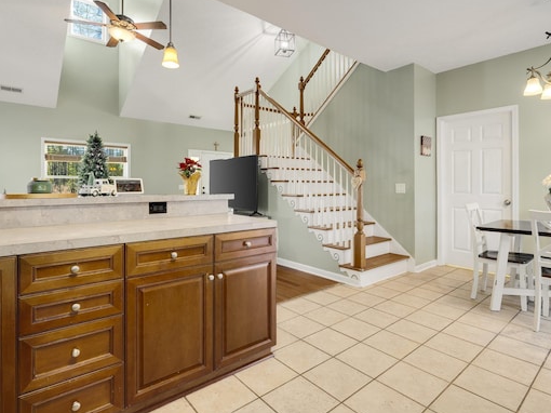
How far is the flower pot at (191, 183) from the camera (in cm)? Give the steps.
Edges: (194, 172), (194, 195)
Physical size ≈ 19.8 cm
Size in pixels = 195 − 172 = 23 px
Focal length ≈ 310 px
Depth = focal length × physical size / size in pixels = 310 × 19.8 / 23 = 266.9 cm
